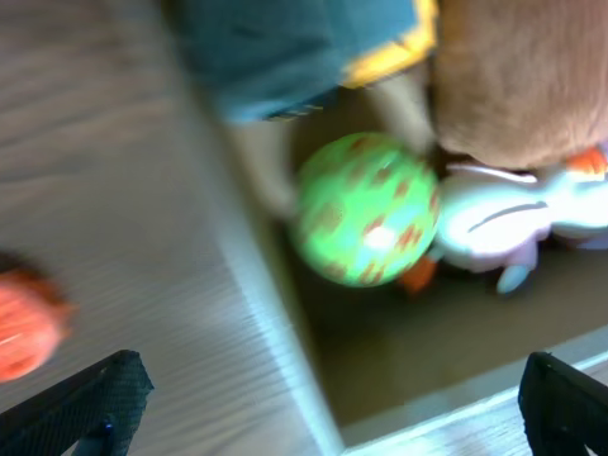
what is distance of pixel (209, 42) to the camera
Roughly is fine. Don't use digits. One hundred thirty millimetres
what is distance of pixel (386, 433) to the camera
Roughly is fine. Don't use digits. One hundred forty-two millimetres
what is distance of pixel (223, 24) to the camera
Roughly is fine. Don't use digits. One hundred twenty-nine millimetres
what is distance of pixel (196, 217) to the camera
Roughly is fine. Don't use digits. Two hundred twenty-three millimetres
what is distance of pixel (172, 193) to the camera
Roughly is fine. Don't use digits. Two hundred eighteen millimetres
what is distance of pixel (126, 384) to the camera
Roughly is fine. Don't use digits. Ninety-three millimetres
